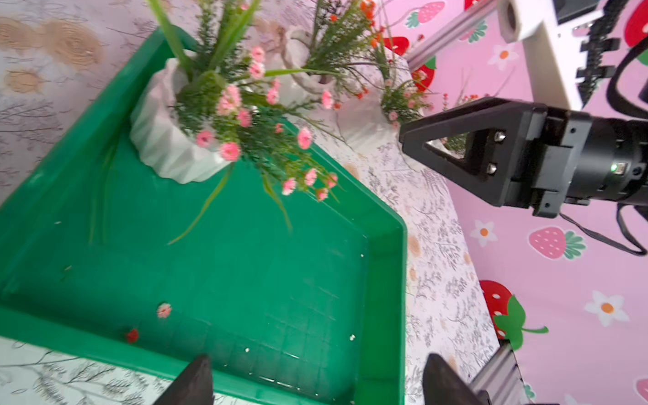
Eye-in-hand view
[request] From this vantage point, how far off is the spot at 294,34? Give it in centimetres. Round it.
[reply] About 37 centimetres
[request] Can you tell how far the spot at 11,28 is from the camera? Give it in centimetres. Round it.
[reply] About 23 centimetres
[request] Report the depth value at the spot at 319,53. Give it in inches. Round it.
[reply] About 14 inches
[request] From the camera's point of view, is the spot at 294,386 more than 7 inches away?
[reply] Yes
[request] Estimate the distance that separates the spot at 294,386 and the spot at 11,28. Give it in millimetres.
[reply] About 380 millimetres
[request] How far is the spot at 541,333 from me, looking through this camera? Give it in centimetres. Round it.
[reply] About 68 centimetres
